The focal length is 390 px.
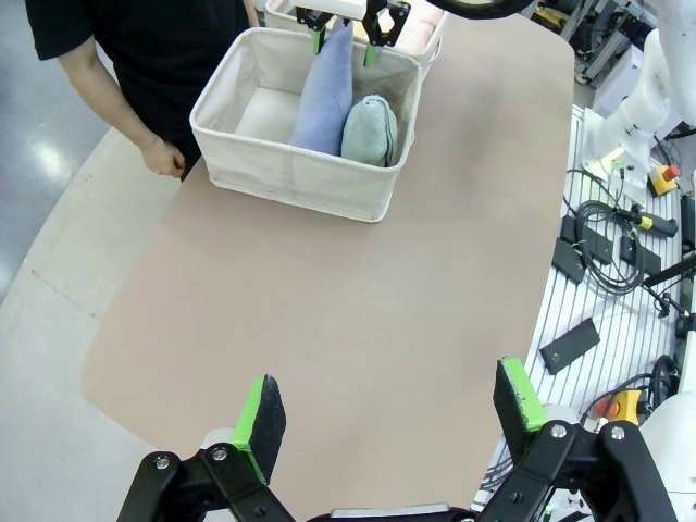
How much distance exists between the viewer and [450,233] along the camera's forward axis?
596 mm

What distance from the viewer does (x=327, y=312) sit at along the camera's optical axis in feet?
1.769

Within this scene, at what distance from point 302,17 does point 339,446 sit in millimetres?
555

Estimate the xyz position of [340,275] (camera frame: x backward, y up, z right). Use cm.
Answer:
(-55.7, -1.5, -0.8)

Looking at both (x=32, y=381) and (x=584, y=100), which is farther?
(x=584, y=100)

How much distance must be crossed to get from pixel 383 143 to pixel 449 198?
18.9cm

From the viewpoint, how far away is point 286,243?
0.564 m

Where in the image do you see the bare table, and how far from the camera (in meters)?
(326, 326), 0.533 meters

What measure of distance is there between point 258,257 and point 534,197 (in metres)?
0.478

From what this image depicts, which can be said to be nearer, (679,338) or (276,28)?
(276,28)

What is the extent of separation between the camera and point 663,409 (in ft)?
1.154

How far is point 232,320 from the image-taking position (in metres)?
0.522

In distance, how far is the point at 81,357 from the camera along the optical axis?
1.264 meters

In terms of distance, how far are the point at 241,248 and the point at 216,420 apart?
0.244m

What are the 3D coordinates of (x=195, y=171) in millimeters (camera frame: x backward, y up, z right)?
(-586, 150, -242)

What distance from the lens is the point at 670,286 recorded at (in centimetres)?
75.8

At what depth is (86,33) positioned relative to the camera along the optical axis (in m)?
0.458

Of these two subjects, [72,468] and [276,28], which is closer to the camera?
[276,28]
